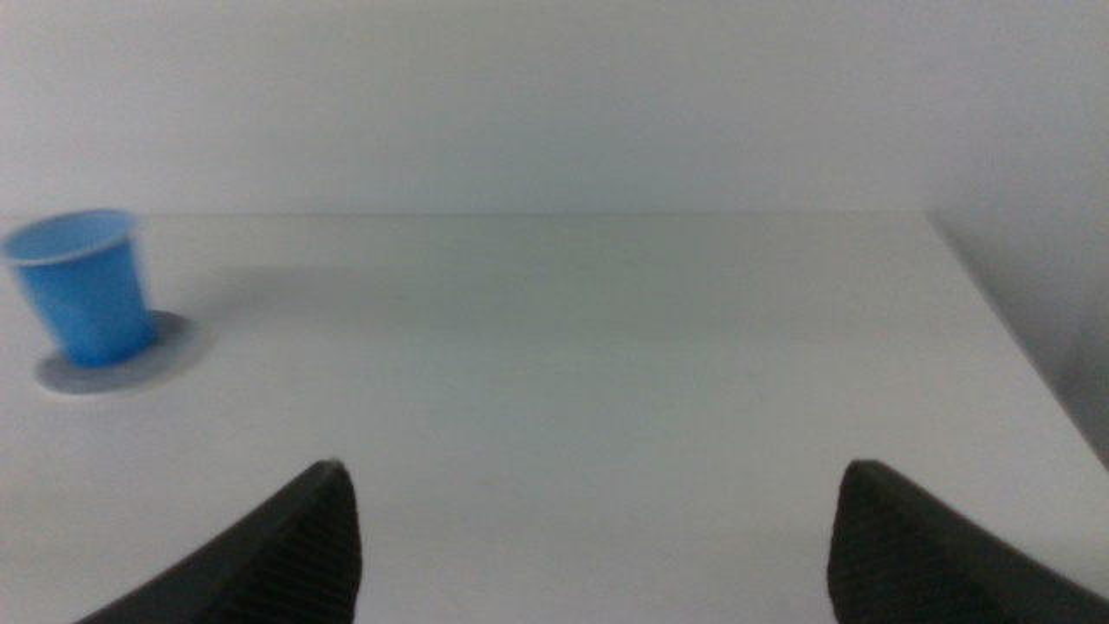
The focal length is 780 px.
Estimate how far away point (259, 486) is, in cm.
37.5
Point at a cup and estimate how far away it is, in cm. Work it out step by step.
Location: (66, 252)
Endpoints: (65, 216), (92, 366)
Size in the image = √((92 - 65)² + (366 - 216)²) = 152 px
Actual size ≈ 9.1 cm
Depth = focal length × actual size / size in the image = 780 × 9.1 / 152 = 46.7 cm
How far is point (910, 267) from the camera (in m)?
0.55
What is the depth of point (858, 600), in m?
0.11
